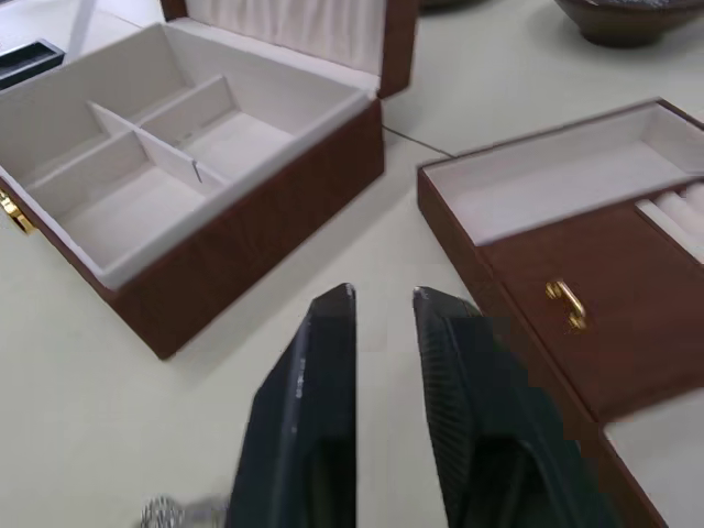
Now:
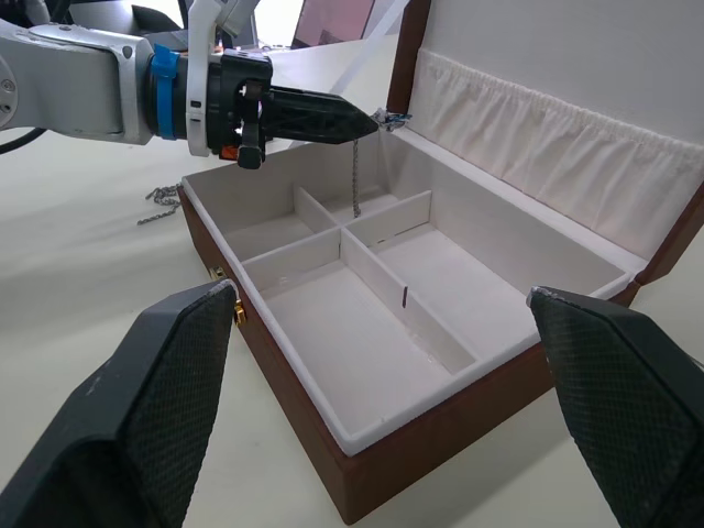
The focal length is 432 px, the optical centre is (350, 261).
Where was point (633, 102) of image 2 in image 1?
out of view
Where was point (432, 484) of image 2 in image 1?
[234, 311]
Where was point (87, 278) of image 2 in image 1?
out of view
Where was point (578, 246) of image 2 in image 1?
[332, 81]
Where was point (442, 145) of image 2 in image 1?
[223, 27]
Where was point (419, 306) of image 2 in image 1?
[208, 174]
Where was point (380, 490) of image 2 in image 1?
[174, 322]
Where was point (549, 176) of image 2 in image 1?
[304, 25]
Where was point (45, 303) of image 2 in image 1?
out of view
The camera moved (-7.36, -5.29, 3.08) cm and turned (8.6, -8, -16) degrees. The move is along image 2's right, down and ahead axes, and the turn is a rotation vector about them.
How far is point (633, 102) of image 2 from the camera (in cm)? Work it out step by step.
Same point in image 1: out of view, so can't triangulate
Depth: about 21.2 cm
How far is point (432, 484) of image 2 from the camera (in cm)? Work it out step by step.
Same point in image 1: (234, 311)
Lens distortion: small
With the camera's turn undone = (234, 311) rotated by (-8.6, 8, 16) degrees = (276, 349)
Disparity in x = 276 - 432 = -156 px
Pixels from centre = 276 - 350 = -74 px
Depth = (focal length * move right - pixels from centre * move ahead) / disparity = (432 * (-7.36) - (-74) * 3.08) / (-156) = (-3179.52 - (-227.92)) / (-156) = -2951.6 / (-156) = 18.9 cm
